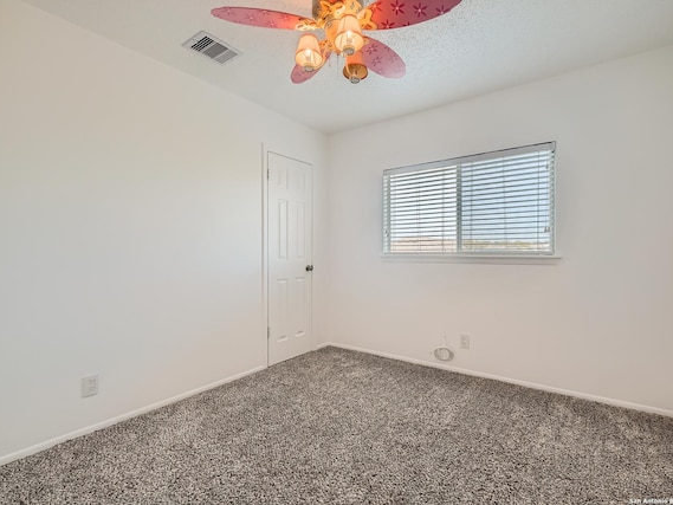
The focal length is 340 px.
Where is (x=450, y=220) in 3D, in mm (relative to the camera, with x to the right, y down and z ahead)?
(1046, -293, 3049)

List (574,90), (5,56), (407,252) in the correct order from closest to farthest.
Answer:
(5,56)
(574,90)
(407,252)

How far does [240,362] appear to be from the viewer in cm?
302

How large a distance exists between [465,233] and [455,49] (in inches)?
56.9

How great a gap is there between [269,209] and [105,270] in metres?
1.42

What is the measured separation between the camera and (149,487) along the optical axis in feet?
5.28

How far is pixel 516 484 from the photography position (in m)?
1.55

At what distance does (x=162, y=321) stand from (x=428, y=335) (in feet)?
7.37

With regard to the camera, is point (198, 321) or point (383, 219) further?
point (383, 219)

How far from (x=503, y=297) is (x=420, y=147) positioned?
1.57 metres

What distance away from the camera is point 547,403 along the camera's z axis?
91.6 inches

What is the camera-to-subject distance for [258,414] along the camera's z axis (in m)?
2.30

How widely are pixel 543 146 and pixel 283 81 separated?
2075mm

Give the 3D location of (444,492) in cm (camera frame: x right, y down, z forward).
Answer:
(49, 109, 151)

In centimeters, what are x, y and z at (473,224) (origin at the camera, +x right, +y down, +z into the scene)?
(121, -25, 291)

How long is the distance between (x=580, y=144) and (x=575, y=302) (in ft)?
3.78

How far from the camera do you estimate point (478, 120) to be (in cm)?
286

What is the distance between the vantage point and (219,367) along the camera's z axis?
2862 millimetres

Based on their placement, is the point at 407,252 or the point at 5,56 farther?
the point at 407,252

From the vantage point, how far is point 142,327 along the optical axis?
2387mm

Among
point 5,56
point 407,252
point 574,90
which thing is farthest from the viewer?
point 407,252

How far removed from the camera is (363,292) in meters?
3.62

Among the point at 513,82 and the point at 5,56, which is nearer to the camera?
the point at 5,56
